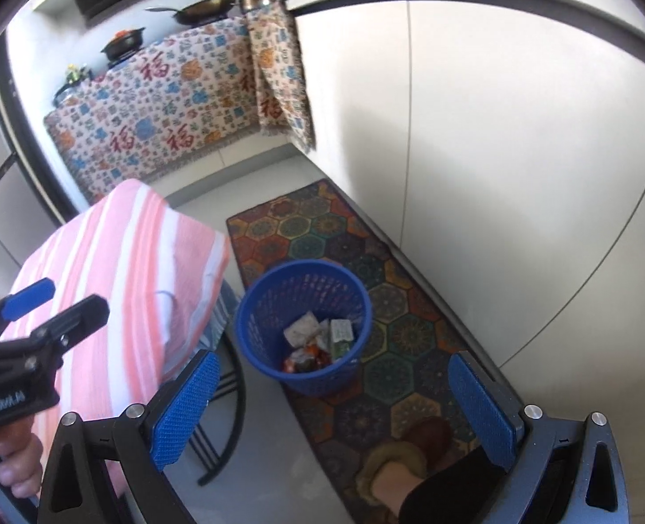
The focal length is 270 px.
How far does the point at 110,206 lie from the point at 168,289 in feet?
1.085

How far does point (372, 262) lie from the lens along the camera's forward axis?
839 millimetres

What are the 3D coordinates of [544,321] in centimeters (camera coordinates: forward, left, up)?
(31.2, -34.2, -8.9)

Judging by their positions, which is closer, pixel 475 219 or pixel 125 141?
pixel 475 219

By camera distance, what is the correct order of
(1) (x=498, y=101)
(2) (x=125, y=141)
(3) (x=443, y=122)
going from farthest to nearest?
(2) (x=125, y=141), (3) (x=443, y=122), (1) (x=498, y=101)

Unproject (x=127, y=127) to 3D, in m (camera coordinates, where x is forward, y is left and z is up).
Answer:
(0.810, 0.803, 0.563)

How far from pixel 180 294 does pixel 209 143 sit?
979mm

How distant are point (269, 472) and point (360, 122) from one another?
88.6cm

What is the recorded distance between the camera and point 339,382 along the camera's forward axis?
508 mm

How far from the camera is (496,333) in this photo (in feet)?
1.464

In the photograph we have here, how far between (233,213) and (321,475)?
1.009 meters

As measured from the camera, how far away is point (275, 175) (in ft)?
4.098

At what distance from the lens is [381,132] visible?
1.800 feet

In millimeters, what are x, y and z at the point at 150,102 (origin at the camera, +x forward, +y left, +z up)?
(794, 694, 647)

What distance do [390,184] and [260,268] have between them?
496mm

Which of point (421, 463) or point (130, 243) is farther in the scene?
point (421, 463)

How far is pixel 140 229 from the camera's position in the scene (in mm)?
354

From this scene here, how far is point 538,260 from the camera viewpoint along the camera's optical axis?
0.296 meters

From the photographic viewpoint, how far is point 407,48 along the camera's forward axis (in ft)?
1.115

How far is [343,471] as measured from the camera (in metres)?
0.481

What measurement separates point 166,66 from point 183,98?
0.558 ft

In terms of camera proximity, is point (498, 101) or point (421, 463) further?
point (421, 463)

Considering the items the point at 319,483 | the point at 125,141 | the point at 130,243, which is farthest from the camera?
the point at 125,141
